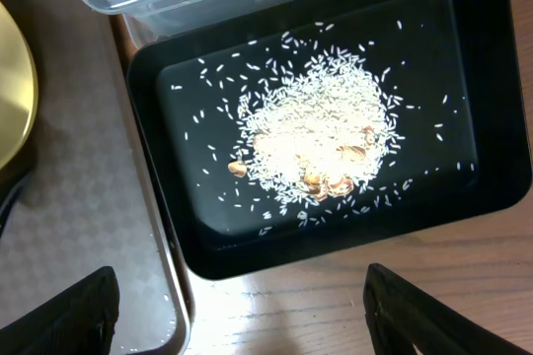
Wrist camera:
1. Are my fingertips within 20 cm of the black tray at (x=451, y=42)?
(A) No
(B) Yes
A
